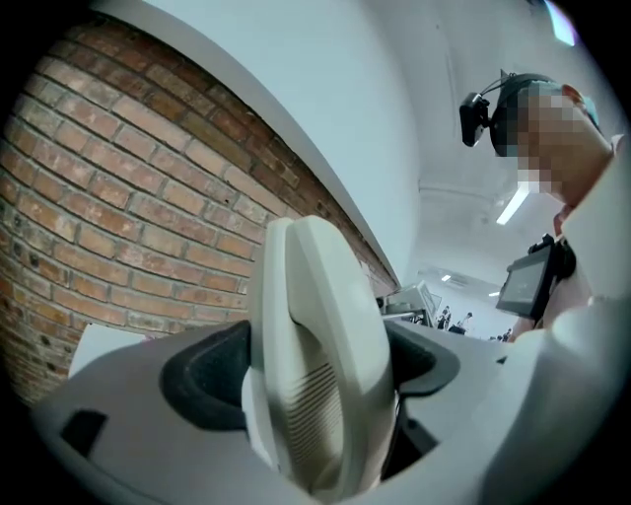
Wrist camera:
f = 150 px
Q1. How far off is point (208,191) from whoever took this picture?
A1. 316 mm.

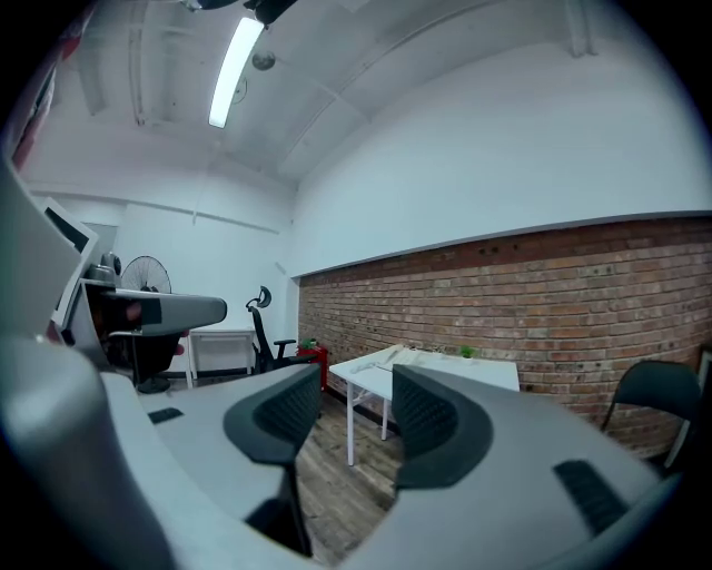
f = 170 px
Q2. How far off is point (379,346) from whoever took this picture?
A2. 1279 mm.

